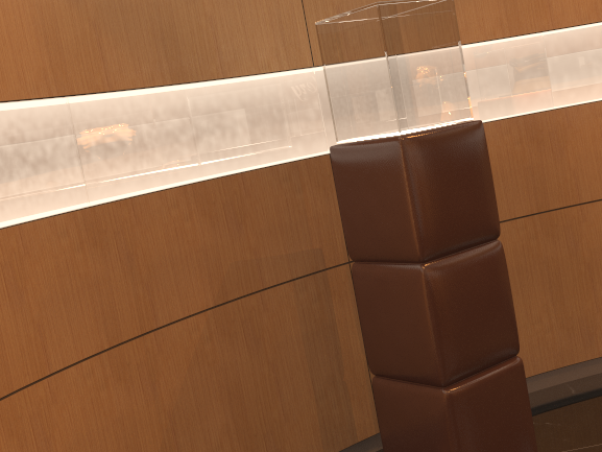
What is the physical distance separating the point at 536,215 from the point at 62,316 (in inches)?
101

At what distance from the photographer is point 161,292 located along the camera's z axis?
3629 mm

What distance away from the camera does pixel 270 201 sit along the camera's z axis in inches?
160

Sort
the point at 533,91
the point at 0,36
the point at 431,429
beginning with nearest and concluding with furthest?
the point at 0,36 < the point at 431,429 < the point at 533,91

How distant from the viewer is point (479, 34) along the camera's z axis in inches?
181

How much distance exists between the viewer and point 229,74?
155 inches

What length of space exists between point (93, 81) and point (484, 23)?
2.11 meters

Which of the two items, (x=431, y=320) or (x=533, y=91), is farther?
(x=533, y=91)

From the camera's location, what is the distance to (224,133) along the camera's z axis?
392 centimetres

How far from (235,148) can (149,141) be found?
1.45ft

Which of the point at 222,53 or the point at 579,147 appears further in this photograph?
the point at 579,147

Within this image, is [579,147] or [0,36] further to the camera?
[579,147]

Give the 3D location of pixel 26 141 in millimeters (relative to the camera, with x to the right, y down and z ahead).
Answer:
(-924, -286, 3174)

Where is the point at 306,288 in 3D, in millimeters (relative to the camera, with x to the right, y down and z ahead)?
(25, 281, 4178)

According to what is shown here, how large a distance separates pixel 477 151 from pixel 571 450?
142 cm

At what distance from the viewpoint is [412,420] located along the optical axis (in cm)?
368

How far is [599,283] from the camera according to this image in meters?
4.84

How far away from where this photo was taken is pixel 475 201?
11.8 feet

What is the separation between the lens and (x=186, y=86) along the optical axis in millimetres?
3796

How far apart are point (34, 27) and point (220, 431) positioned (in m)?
1.73

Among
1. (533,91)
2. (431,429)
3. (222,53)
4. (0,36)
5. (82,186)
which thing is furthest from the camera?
(533,91)

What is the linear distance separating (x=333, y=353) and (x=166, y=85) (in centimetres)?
144

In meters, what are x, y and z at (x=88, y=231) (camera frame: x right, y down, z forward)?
(-0.76, 0.02, 3.37)
